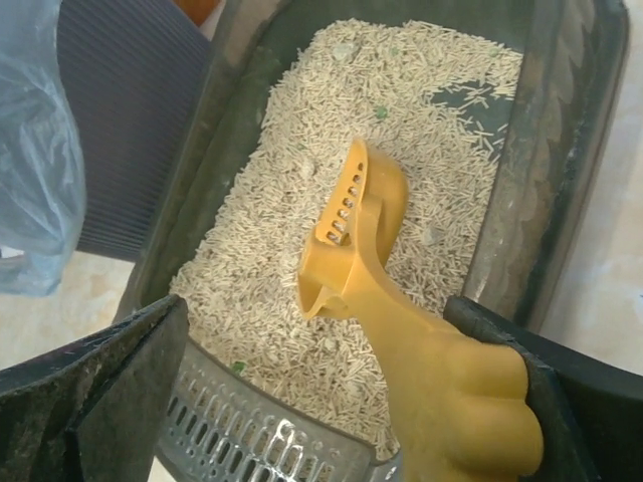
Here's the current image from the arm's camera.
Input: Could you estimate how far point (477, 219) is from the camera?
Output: 25.8cm
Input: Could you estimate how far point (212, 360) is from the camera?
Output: 26.5cm
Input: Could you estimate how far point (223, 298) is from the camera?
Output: 32.2cm
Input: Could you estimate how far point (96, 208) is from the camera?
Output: 29.3cm
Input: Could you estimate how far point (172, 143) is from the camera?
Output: 32.4cm
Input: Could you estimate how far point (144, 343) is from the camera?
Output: 11.6cm
